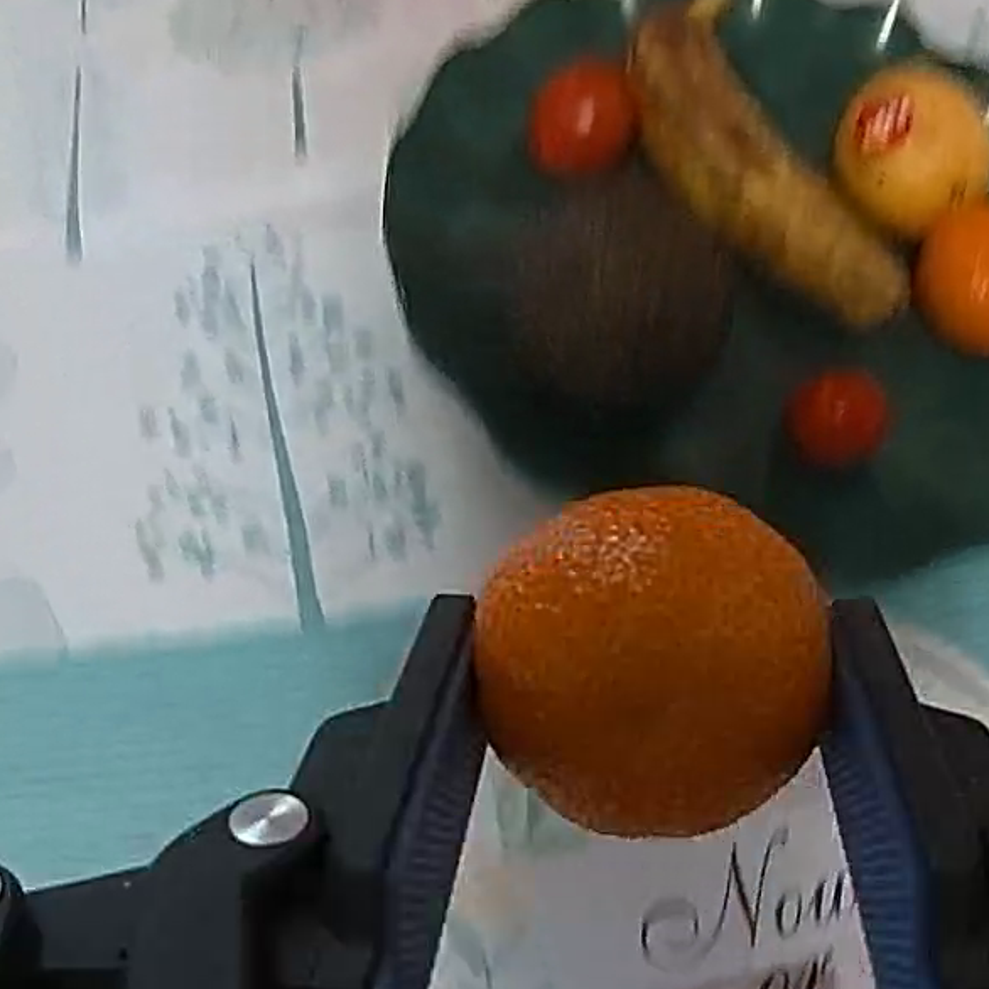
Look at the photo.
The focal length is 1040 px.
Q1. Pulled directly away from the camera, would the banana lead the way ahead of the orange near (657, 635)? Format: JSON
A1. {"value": "yes"}

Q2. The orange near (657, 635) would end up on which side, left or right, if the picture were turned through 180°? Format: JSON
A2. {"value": "left"}

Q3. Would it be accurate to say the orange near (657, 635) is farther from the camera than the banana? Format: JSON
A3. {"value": "no"}

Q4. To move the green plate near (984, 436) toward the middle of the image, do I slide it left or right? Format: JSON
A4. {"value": "left"}

